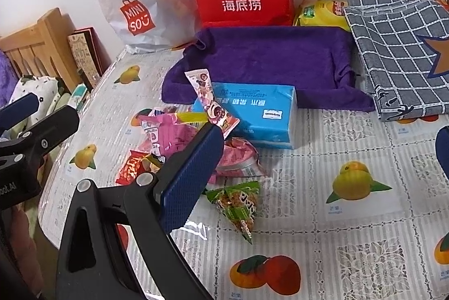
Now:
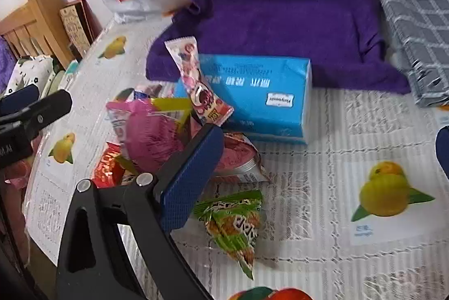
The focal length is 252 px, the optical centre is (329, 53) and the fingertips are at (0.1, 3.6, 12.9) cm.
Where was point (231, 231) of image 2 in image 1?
[237, 203]
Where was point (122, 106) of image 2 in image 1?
[152, 118]
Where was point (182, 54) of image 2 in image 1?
[198, 81]
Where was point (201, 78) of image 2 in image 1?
[215, 98]
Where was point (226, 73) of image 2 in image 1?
[232, 96]
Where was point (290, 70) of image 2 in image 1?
[279, 94]
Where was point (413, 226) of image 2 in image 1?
[374, 208]
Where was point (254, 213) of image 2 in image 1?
[254, 195]
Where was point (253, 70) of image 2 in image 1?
[252, 94]
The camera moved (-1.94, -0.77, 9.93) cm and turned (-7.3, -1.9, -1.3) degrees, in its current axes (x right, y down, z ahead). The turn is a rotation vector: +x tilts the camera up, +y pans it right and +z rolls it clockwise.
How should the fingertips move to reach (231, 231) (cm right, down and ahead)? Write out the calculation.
Match in image 1: (237, 203)
Lens distortion: too large to triangulate
Depth ≈ 15.2 cm
Right of the camera ≈ -7.8 cm
Down from the camera ≈ 14.0 cm
Offset = (right, down, depth) − fingertips = (-7.8, 14.0, 15.2) − (0.1, 3.6, 12.9) = (-7.9, 10.4, 2.3) cm
Would closing now pinch that exact spot? no
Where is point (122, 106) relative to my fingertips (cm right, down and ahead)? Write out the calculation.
Match in image 1: (152, 118)
Lens distortion: too large to triangulate
Depth ≈ 19.2 cm
Right of the camera ≈ -21.7 cm
Down from the camera ≈ 5.5 cm
Offset = (right, down, depth) − fingertips = (-21.7, 5.5, 19.2) − (0.1, 3.6, 12.9) = (-21.8, 1.9, 6.3) cm
Would closing now pinch that exact spot? no
